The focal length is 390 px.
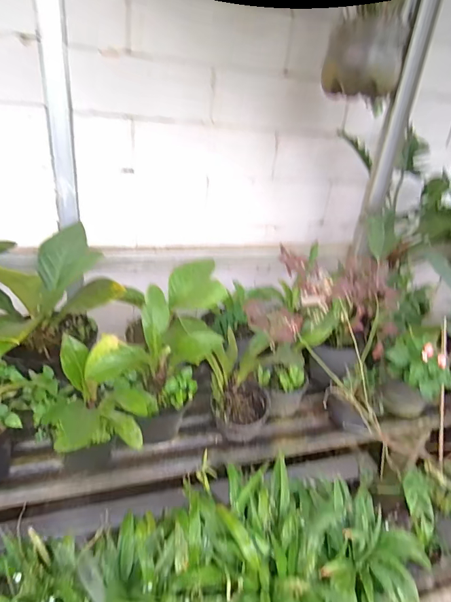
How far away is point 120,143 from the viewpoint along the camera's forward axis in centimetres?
152.7

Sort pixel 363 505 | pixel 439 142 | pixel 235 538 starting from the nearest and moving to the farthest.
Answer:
pixel 235 538
pixel 363 505
pixel 439 142

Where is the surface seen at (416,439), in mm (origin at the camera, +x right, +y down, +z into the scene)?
(624, 453, 1259)

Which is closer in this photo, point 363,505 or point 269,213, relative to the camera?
point 363,505

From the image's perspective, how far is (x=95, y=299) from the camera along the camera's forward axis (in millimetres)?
1057

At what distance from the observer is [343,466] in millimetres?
1329

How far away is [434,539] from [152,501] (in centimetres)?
79.1

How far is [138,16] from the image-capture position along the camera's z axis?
4.392 feet

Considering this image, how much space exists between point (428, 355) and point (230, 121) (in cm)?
118.4

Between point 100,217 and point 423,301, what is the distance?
1322 millimetres

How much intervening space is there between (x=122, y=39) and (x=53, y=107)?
0.342 metres

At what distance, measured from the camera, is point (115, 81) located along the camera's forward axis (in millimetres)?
1421

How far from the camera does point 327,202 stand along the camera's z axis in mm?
1931

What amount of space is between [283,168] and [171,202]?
544mm

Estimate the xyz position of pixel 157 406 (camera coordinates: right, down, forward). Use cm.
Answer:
(-17.9, 28.0, 102.1)

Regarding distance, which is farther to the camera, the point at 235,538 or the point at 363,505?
the point at 363,505

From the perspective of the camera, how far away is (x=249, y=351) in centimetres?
103.2

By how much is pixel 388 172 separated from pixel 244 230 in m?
0.659

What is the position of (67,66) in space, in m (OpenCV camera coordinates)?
(-0.552, -0.821, 1.349)

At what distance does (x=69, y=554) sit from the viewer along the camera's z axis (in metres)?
0.820

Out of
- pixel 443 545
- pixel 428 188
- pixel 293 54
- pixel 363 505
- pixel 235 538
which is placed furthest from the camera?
pixel 428 188

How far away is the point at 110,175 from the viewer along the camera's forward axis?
1570 mm

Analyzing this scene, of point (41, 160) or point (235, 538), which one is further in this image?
point (41, 160)
